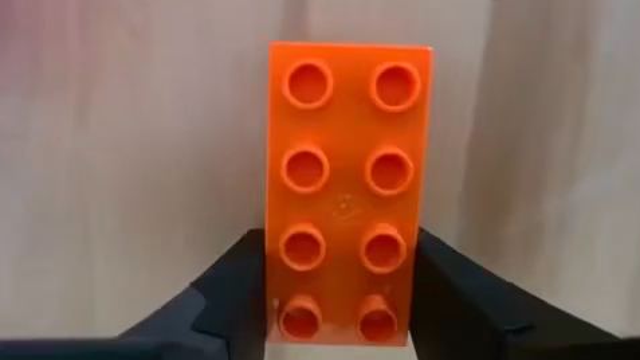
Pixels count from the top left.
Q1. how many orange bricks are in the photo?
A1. just one

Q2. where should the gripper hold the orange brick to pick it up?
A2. by its long sides

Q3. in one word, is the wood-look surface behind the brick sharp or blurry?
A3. blurry

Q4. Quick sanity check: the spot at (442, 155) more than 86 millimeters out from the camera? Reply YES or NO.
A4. YES

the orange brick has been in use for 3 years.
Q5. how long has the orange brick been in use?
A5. 3 years

